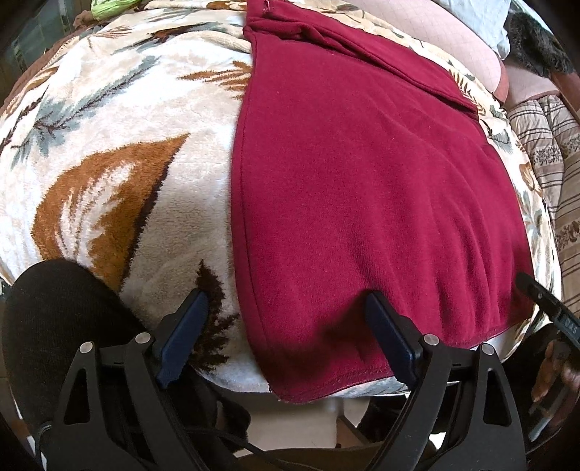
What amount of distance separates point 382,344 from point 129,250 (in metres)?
0.140

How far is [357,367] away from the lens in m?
0.103

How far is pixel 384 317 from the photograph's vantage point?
0.089m

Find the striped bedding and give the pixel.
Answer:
[558, 174]

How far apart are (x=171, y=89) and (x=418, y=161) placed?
0.205m

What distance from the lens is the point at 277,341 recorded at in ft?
0.333

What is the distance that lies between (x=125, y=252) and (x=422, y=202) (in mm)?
195

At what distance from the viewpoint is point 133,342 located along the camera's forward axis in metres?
0.064

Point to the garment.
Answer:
(362, 188)

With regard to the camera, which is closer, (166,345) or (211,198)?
(166,345)

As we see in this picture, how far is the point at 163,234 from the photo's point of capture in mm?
109

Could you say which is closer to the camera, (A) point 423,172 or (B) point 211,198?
(B) point 211,198

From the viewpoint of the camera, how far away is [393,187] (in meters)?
0.135

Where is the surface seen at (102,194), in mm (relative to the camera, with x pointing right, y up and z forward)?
(-115, 27, 102)

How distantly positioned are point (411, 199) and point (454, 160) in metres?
0.099

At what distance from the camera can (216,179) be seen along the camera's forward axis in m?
0.118

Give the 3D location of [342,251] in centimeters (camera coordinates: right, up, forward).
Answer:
(2.9, -0.7, 11.6)

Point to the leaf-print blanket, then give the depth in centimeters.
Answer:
[108,152], 10.7 centimeters

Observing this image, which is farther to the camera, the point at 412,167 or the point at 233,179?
the point at 412,167

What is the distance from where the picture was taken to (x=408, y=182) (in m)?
0.140
